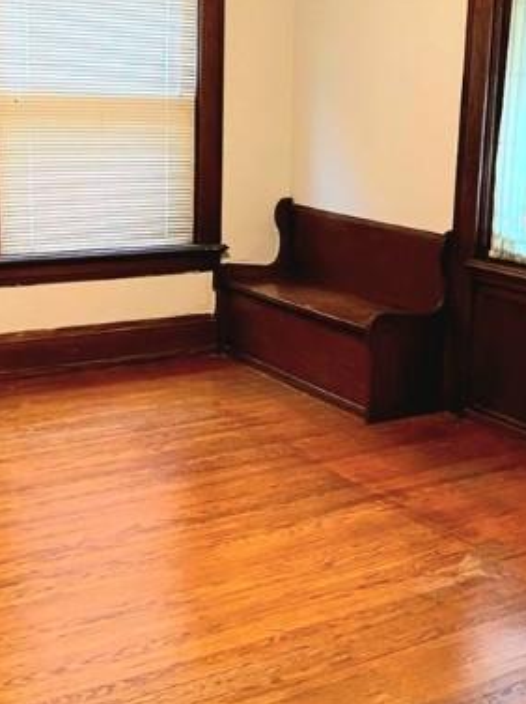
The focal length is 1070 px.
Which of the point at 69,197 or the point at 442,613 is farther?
the point at 69,197

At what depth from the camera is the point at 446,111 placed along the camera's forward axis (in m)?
4.52

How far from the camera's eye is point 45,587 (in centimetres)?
301

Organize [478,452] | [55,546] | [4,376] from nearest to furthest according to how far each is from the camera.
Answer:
[55,546] → [478,452] → [4,376]

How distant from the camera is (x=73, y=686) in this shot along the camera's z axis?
8.31 feet

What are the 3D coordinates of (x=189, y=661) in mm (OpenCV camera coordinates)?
(-180, 759, 2638)

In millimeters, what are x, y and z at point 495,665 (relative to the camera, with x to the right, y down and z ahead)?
(576, 777, 2645)

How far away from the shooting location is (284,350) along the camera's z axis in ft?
16.4

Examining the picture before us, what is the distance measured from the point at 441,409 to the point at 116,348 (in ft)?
5.34

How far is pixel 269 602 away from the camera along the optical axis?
116 inches

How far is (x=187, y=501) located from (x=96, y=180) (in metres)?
2.03

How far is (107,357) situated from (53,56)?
4.65ft

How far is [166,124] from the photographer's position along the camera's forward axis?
5.22m

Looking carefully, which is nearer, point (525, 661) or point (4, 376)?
point (525, 661)

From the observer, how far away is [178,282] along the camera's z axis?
17.7 feet

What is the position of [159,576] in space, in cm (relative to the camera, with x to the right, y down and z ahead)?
(-30, 64, 309)

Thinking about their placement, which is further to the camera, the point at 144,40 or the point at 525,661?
the point at 144,40

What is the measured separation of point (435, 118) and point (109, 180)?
157 centimetres

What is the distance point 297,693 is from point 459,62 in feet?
9.38

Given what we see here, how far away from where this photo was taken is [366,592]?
9.90 ft

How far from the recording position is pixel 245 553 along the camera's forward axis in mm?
3246

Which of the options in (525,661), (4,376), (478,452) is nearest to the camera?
(525,661)

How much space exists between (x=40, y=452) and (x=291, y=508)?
1.06 m
